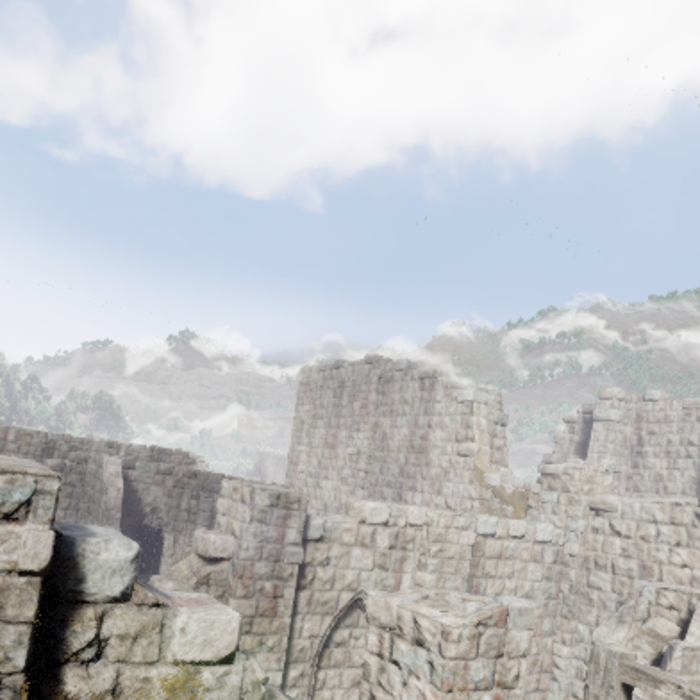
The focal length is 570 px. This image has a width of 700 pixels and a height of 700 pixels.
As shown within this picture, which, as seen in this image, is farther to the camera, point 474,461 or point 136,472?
point 136,472

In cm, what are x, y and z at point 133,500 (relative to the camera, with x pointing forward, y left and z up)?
(2228, 910, -642)

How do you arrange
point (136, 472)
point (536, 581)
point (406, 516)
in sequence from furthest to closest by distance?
point (136, 472), point (536, 581), point (406, 516)

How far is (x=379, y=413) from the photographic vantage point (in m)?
23.9

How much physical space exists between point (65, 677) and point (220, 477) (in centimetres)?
2167

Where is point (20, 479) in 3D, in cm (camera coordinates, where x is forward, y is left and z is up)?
(348, 220, -88)

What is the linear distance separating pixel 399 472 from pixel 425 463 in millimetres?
1418

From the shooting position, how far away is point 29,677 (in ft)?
11.8

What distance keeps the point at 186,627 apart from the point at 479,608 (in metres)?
3.48

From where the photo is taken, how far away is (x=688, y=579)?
13.6 meters

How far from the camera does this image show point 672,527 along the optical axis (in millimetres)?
14245

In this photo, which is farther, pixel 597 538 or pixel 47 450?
pixel 47 450

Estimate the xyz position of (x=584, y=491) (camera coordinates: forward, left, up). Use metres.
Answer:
(15.85, -6.18, -3.98)

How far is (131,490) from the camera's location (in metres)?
22.3

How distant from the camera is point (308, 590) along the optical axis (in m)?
10.8

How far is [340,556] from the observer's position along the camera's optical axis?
37.1 feet

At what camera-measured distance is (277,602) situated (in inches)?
392

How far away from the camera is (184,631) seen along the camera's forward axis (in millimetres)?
4300

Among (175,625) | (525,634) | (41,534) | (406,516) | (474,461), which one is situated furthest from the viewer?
(474,461)

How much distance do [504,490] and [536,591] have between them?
381 centimetres

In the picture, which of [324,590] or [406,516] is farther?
[406,516]

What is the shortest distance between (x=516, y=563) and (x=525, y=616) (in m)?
8.74

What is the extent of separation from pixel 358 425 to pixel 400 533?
11911mm
